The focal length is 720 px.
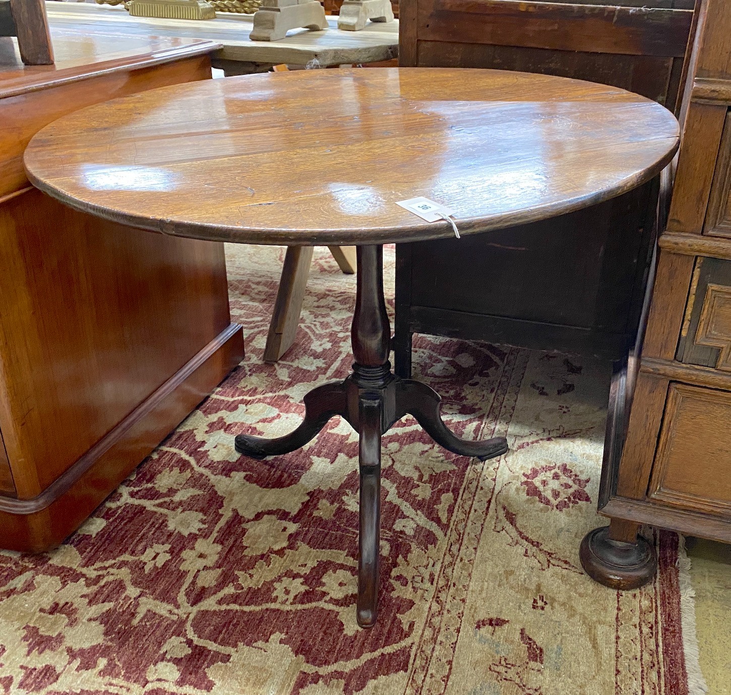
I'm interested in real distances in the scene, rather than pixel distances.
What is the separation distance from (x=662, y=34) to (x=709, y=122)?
55 cm

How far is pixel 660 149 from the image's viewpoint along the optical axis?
100 centimetres

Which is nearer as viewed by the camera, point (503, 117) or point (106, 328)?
point (503, 117)

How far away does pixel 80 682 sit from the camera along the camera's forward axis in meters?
1.10

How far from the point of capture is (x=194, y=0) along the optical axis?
7.47 ft

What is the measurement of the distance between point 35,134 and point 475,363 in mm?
1268

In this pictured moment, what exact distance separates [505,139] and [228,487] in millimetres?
912

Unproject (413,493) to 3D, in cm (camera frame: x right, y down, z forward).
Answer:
(10, 31, 152)

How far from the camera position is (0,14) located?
4.31 feet

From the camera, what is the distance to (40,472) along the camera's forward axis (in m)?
1.32

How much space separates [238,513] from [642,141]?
3.30 feet

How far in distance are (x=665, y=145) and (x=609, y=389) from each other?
99 centimetres

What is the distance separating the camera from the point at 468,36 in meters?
1.59

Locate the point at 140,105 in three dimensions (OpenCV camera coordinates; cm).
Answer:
(-41, -44, 132)

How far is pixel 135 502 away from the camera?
4.92ft

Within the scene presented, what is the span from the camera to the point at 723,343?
3.61ft

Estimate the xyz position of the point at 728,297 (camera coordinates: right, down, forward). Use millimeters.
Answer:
(541, -74, 1076)

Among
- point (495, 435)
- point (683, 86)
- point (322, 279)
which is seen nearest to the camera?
point (683, 86)

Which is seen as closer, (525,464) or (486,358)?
(525,464)

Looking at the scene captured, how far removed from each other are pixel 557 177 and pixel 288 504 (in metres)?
0.88

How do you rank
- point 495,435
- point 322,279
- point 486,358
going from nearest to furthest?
point 495,435, point 486,358, point 322,279

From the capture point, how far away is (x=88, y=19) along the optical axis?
7.41ft

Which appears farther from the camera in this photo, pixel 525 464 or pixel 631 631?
pixel 525 464
